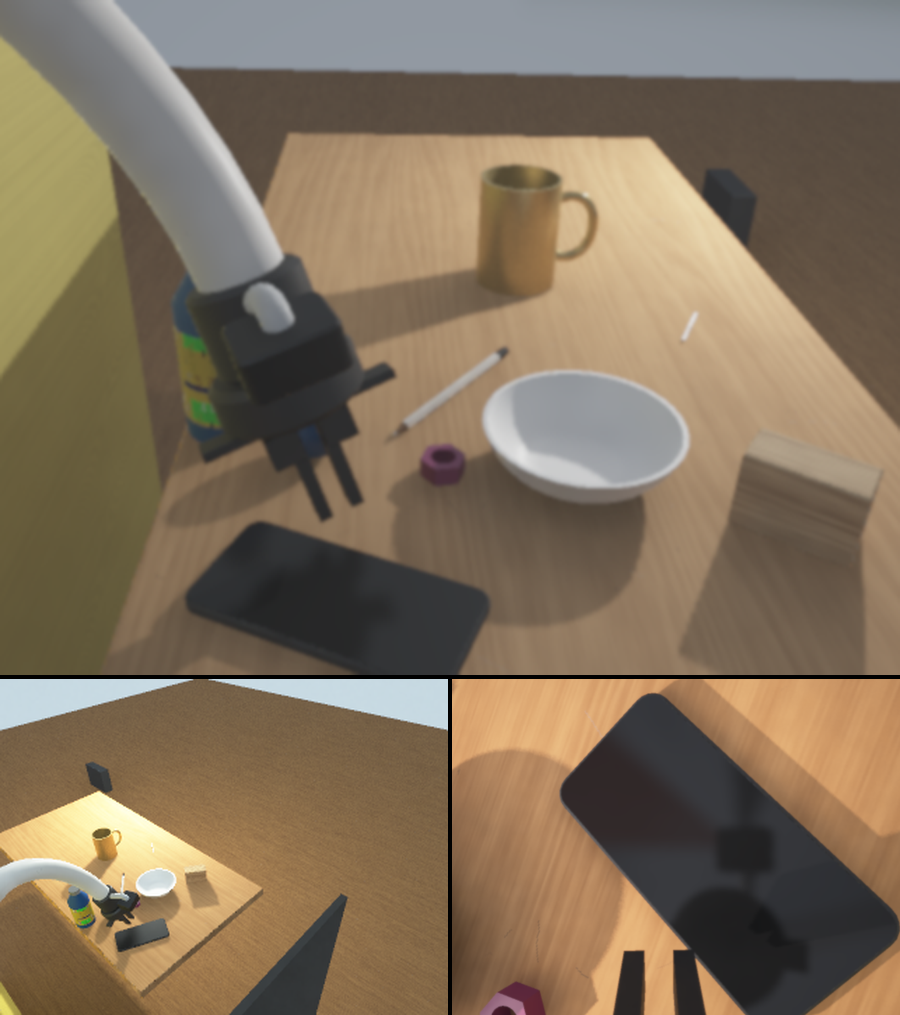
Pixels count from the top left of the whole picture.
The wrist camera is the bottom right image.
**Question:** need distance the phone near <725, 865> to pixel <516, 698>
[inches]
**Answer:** Best guess: 5.7 in.

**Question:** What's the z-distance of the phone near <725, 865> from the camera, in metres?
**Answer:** It's about 0.138 m away.

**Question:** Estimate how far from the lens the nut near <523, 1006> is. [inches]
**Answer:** The nut near <523, 1006> sits about 5.9 in away.

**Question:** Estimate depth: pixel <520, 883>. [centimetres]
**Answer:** Approximately 16.7 cm.

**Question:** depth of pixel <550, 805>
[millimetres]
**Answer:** Looks like 164 mm.

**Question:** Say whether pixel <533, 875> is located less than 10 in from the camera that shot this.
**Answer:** Yes.

